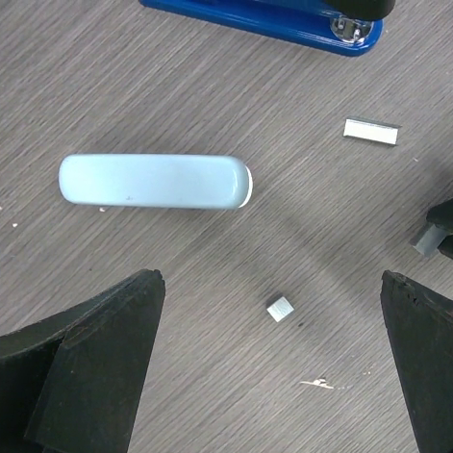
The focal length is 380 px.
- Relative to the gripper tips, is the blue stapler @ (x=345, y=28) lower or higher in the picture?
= higher
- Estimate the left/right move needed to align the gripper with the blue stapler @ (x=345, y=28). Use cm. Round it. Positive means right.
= 5
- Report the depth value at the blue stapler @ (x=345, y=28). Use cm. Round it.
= 23
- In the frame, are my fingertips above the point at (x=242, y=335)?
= yes
